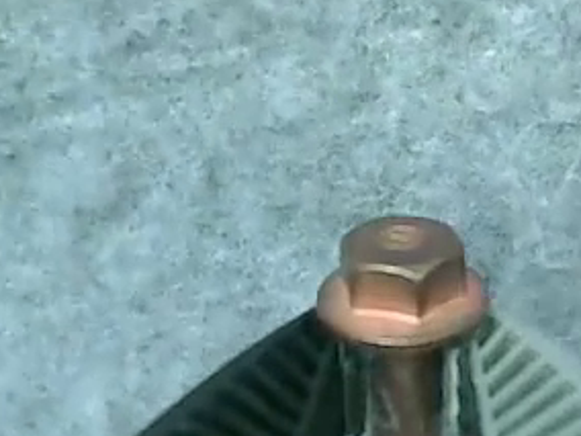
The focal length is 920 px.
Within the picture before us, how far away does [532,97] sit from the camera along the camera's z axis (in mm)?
138

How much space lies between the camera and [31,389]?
17.9 cm

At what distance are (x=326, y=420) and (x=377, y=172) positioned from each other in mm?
50

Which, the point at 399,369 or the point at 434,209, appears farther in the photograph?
the point at 434,209

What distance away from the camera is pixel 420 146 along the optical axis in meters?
0.145

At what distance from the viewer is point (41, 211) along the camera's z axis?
164 mm

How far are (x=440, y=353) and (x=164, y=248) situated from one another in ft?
0.214

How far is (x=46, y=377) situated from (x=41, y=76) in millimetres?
56

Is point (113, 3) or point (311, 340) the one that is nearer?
point (311, 340)

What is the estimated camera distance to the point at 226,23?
0.472ft

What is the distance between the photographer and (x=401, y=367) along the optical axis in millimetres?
110

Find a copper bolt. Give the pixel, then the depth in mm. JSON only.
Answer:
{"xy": [401, 293], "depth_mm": 106}

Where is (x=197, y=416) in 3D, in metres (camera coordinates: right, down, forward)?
(-0.009, 0.021, 0.101)

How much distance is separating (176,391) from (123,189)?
39mm

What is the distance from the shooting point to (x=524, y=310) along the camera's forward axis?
0.152 metres

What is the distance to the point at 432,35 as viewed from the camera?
138 mm

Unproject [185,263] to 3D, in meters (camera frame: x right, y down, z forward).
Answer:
(-0.018, 0.008, 0.162)
